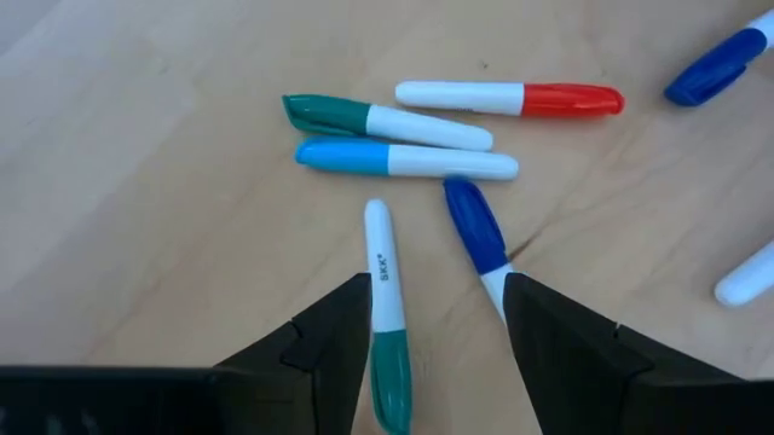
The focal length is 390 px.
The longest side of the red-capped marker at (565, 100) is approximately 3.5 inches.
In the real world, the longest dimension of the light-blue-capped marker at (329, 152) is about 3.5 inches.
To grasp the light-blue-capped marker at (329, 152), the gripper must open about 0.5 inches.
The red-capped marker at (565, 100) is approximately 0.5 inches in width.
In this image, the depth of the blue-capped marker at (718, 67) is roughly 5.9 inches.
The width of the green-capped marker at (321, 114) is 0.5 inches.
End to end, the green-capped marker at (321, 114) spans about 3.3 inches.
